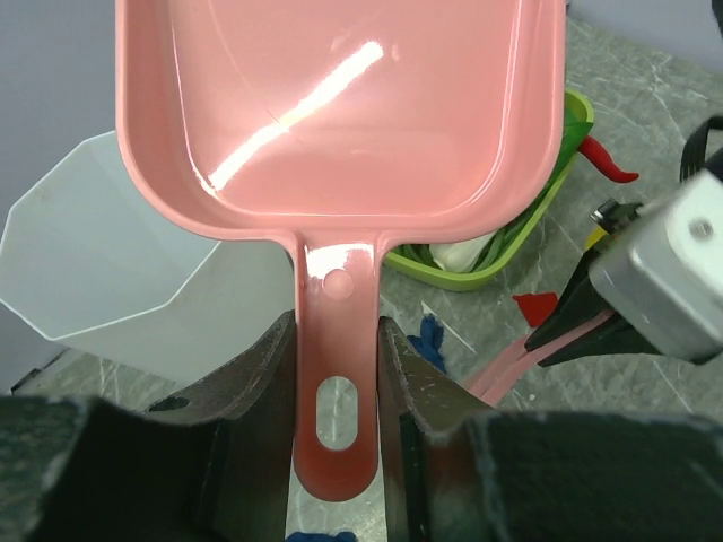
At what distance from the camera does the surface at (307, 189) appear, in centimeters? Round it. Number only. 17
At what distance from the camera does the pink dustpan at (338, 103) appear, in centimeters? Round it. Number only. 16
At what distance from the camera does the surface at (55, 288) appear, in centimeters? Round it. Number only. 36
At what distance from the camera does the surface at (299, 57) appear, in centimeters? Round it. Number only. 16
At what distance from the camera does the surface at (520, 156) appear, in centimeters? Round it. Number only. 15
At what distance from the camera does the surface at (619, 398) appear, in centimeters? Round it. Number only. 47
